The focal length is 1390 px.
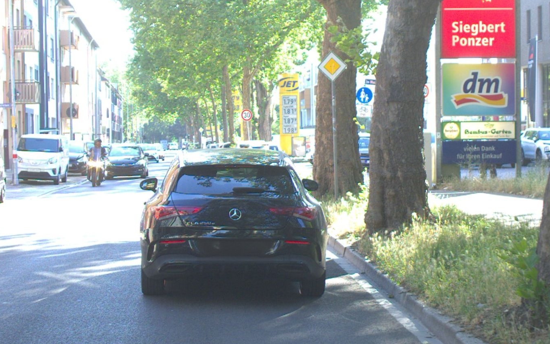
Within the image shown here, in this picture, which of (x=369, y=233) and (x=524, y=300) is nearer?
(x=524, y=300)

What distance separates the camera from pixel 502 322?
996 cm

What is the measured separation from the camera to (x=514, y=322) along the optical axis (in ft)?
31.8

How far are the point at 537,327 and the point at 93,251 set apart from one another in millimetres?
10375

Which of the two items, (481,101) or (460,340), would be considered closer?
(460,340)

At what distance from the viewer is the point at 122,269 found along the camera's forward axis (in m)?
16.2

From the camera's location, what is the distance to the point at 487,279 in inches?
461

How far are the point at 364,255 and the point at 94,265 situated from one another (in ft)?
11.1

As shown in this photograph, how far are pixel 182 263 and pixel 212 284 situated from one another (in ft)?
2.35

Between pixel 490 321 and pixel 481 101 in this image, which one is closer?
pixel 490 321

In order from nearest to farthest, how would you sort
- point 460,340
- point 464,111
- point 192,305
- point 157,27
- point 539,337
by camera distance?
point 539,337 < point 460,340 < point 192,305 < point 464,111 < point 157,27

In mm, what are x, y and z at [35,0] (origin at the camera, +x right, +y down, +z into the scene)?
(-13589, -9643, 78478)

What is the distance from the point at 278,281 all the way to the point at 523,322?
348cm

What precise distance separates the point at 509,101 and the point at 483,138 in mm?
1175

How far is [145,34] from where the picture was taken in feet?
261

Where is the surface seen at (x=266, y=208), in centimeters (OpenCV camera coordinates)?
(-7, 32, 1231)

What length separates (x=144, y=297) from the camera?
44.3 feet

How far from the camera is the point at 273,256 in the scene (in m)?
12.1

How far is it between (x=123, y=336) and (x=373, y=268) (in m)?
5.96

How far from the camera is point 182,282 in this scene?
1250 cm

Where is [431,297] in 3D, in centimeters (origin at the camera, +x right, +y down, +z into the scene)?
(142, 113, 1268)

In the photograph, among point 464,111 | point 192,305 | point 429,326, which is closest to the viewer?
point 429,326

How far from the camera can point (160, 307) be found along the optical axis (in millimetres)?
12503
